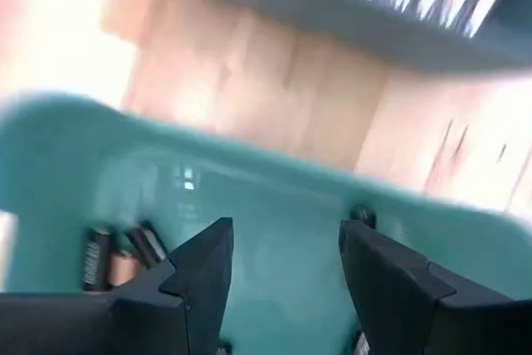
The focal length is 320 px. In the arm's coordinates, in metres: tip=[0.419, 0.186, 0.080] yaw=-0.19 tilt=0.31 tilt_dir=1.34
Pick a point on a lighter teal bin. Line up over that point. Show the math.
Lighter teal bin: at (71, 164)
Where the gripper would land: (277, 208)
Gap right in the picture ≈ -0.092 m
Gap up in the picture ≈ 0.024 m
Picture right, in the arm's axes = (cos(yaw), sin(yaw)) = (cos(-0.19), sin(-0.19)) = (0.982, -0.189)
Picture up, in the arm's axes = (-sin(yaw), cos(yaw)) = (0.189, 0.982)
Move = gap right · picture right + gap up · picture up = -0.092 · (0.982, -0.189) + 0.024 · (0.189, 0.982) = (-0.086, 0.041) m
Goal = tip + move = (0.419, 0.186) + (-0.086, 0.041) = (0.333, 0.227) m
Length of the move = √((-0.086)² + 0.041²) = 0.095 m
Already lined up (within 0.02 m)? 0.095 ≥ 0.02, so no
